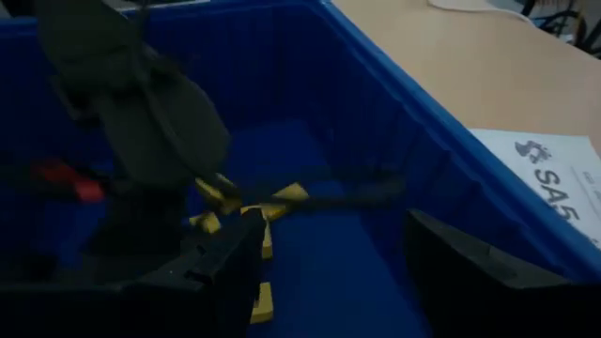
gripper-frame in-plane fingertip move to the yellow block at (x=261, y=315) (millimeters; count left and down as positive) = [+54, +194]
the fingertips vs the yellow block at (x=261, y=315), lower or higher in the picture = higher
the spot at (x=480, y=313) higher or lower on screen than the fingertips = lower
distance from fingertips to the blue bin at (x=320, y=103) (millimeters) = 346
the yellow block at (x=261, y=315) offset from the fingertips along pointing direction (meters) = 0.14
